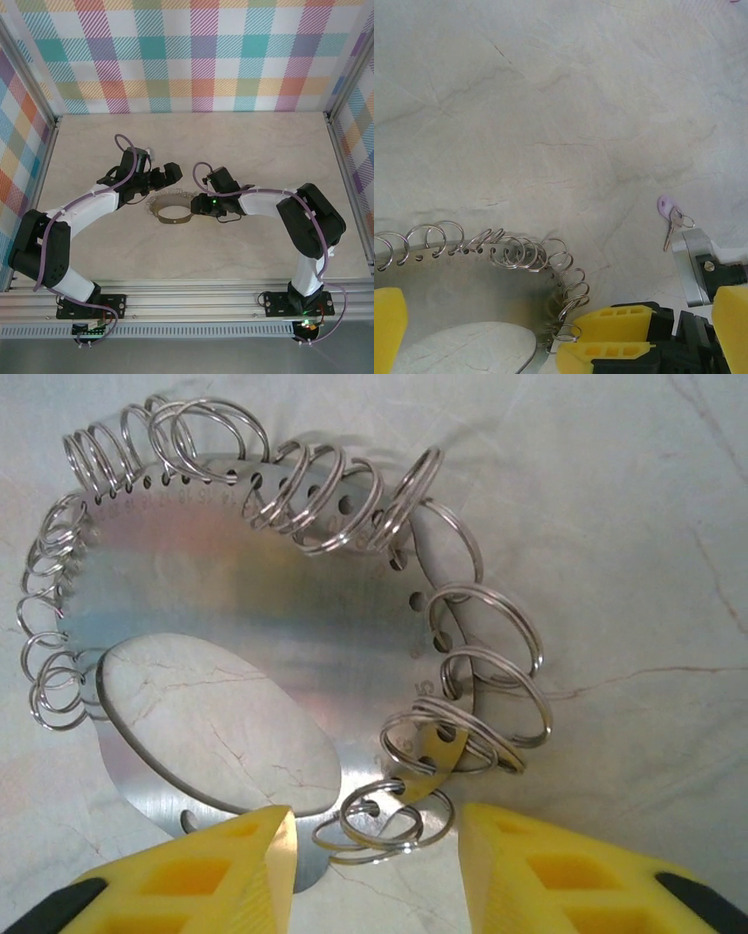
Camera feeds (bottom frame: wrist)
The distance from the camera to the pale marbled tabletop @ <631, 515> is 7 centimeters.
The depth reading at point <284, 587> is 11 centimeters.
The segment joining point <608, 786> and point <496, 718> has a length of 2 centimeters.
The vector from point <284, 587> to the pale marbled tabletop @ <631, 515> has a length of 8 centimeters.
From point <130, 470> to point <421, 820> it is 14 centimeters.
